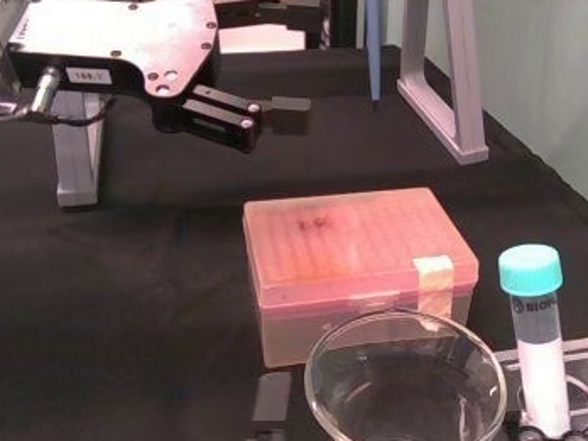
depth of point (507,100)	110.8 cm
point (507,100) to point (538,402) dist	94.9 cm
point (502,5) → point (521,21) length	6.2 cm
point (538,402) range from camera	24.3 cm
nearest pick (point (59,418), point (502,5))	point (59,418)
